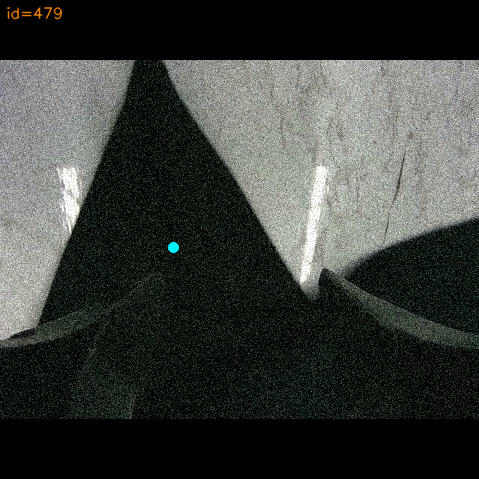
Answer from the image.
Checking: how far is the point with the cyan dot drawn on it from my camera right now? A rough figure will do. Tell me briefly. I'd say 204mm.
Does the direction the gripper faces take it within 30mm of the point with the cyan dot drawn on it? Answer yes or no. No.
